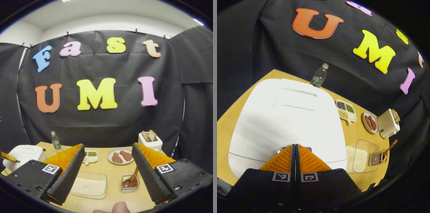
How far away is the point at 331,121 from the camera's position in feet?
0.76

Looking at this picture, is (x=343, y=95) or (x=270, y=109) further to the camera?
(x=343, y=95)

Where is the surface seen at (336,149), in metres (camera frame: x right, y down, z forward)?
(0.032, 0.100, 0.181)

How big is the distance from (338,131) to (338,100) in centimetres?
40.9

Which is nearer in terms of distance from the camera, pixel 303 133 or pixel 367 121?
pixel 303 133

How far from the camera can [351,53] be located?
525 millimetres

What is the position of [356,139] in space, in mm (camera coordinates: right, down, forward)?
(182, 189, 449)

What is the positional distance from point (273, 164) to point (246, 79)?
2.509ft

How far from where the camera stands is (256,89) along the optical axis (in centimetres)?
18.6

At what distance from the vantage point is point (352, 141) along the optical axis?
430mm

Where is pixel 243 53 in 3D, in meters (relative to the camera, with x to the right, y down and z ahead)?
(-0.482, -0.414, 0.349)

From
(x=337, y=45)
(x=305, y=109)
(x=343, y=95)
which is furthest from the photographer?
(x=343, y=95)

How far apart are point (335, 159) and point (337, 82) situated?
2.046 feet

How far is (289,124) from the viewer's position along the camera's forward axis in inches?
6.85

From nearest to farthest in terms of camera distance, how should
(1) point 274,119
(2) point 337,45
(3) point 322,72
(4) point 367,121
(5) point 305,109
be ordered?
(1) point 274,119, (5) point 305,109, (3) point 322,72, (2) point 337,45, (4) point 367,121

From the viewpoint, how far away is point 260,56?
0.48 m

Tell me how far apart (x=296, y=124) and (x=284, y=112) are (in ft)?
0.13

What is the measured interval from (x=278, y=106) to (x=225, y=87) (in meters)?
0.60

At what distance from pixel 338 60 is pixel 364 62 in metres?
0.19

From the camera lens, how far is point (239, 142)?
0.319 ft

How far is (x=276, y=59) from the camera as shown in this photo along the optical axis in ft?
1.76

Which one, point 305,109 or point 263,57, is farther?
point 263,57

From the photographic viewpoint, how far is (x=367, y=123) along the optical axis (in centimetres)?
57.2
